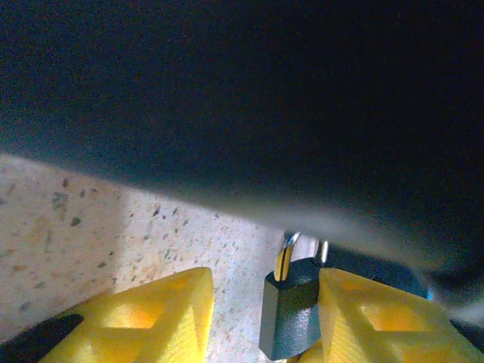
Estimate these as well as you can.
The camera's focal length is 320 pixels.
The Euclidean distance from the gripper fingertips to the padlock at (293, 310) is 1.1cm.
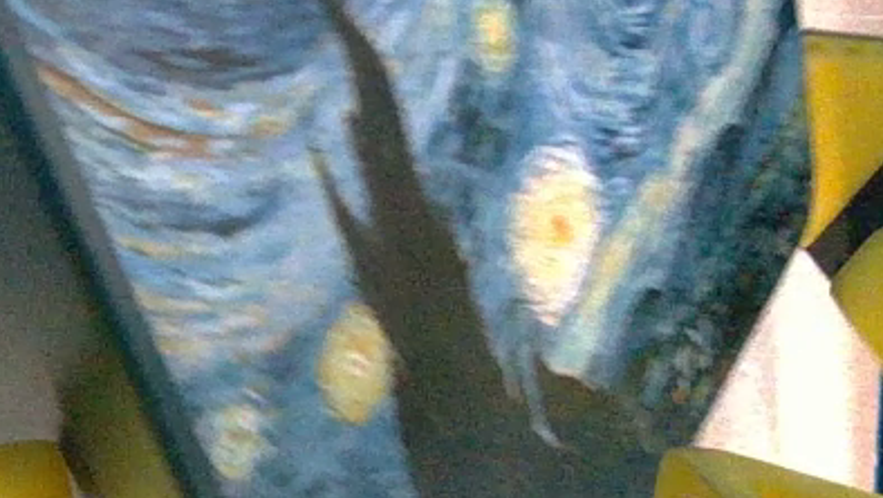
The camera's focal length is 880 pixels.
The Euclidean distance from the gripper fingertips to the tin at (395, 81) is 4.3cm.
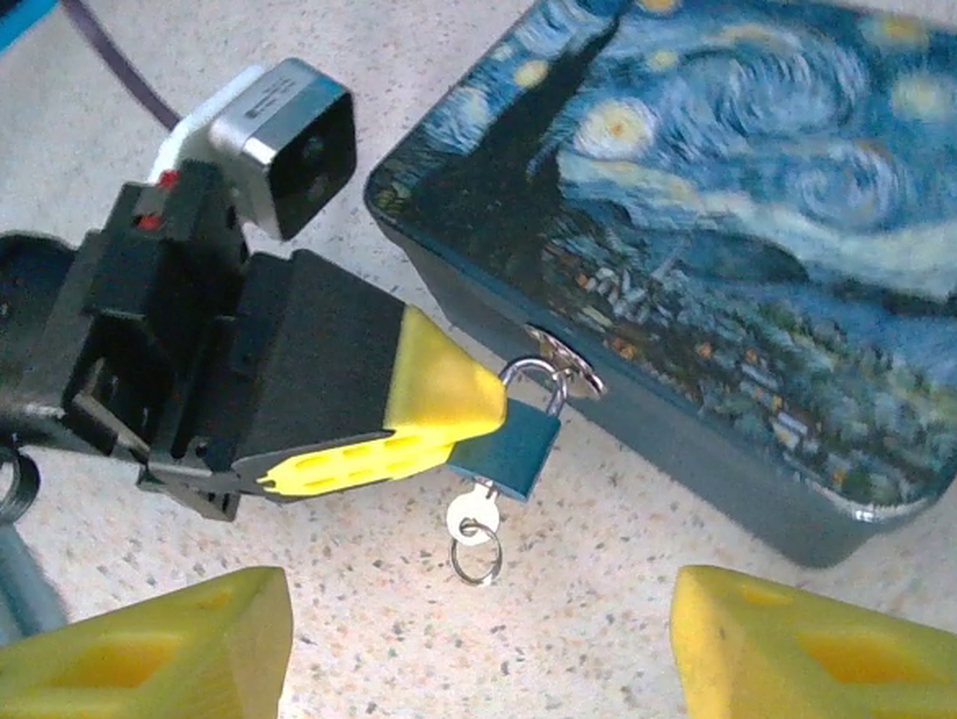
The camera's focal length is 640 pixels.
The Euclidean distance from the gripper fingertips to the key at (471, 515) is 8.3cm.
